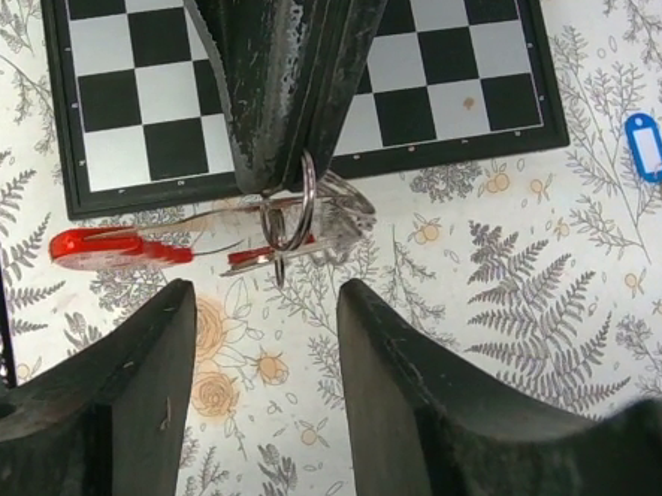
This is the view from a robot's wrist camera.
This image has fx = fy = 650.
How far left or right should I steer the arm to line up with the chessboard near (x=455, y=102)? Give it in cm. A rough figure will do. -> It's 12 cm right.
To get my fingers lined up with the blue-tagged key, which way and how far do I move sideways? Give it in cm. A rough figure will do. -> 26 cm right, more or less.
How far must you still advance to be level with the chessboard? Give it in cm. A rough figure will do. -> Still 24 cm.
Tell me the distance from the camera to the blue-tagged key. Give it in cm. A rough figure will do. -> Close to 44 cm.
